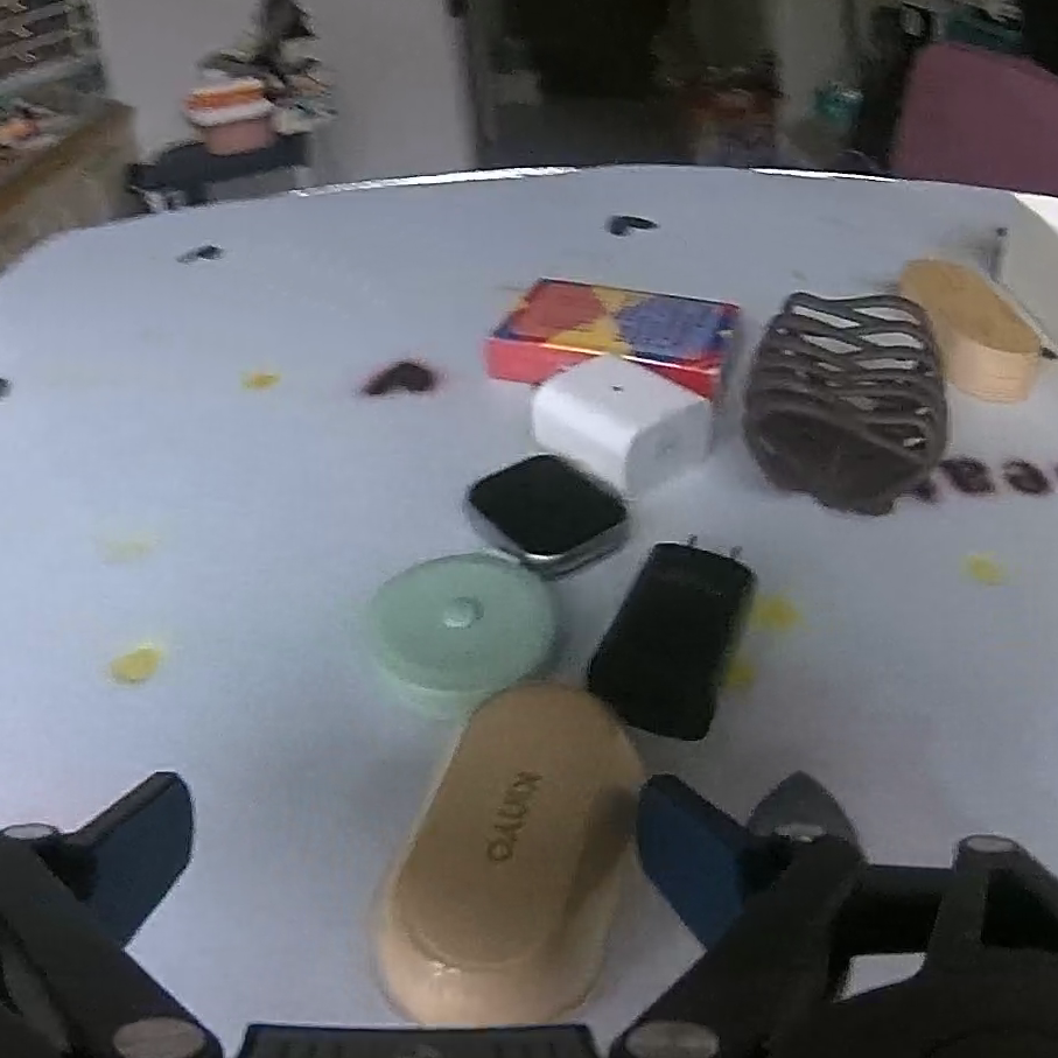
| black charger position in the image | <673, 638> |
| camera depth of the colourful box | 31.4cm |
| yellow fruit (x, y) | can't see any yellow fruit |
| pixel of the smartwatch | <546, 509> |
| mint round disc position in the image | <461, 629> |
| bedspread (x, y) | no bedspread in this image |
